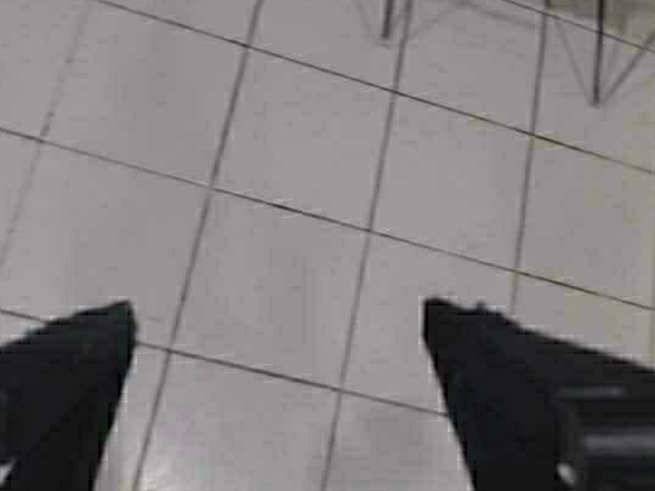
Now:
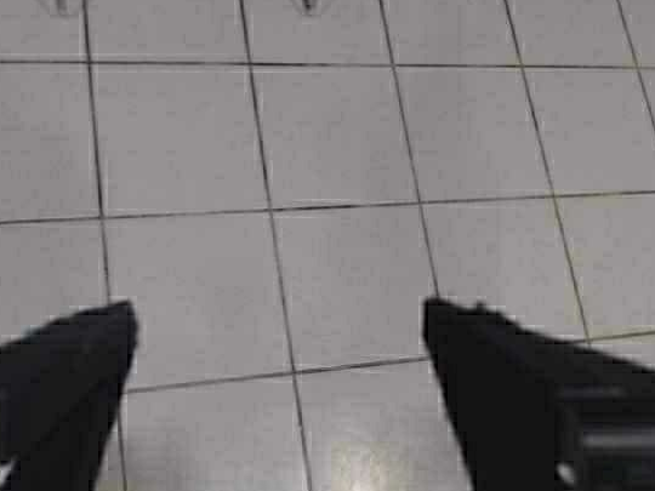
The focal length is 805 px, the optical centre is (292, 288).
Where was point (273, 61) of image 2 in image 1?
[553, 138]
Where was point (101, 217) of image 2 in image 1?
[370, 230]
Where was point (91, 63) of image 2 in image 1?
[397, 94]
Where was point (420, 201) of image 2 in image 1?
[654, 307]
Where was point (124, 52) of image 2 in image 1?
[426, 92]
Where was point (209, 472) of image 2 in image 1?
[403, 490]
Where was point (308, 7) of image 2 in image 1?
[597, 101]
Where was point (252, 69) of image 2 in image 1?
[533, 140]
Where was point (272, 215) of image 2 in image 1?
[518, 276]
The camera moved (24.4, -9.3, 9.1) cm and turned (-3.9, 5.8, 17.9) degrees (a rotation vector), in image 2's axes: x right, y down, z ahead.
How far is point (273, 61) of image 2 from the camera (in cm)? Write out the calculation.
In image 1: (553, 138)
Lens distortion: small
Corrected for the turn = (553, 138) rotated by (3.9, -5.8, -17.9) degrees = (404, 25)
Disparity in x = 404 − 273 = 131 px
Pixels from centre = 404 − 292 = 112 px
Depth = (focal length × move right − pixels from centre × move ahead) / disparity = (805 × 24.4 − 112 × 9.1) / 131 = (19642 − 1019.2) / 131 = 18622.8 / 131 = 142.2 cm
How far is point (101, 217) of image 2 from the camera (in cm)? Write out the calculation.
In image 1: (370, 230)
Lens distortion: small
Corrected for the turn = (370, 230) rotated by (3.9, -5.8, -17.9) degrees = (260, 167)
Disparity in x = 260 − 101 = 159 px
Pixels from centre = 260 − 292 = -32 px
Depth = (focal length × move right − pixels from centre × move ahead) / disparity = (805 × 24.4 − (-32) × 9.1) / 159 = (19642 − (-291.2)) / 159 = 19933.2 / 159 = 125.4 cm
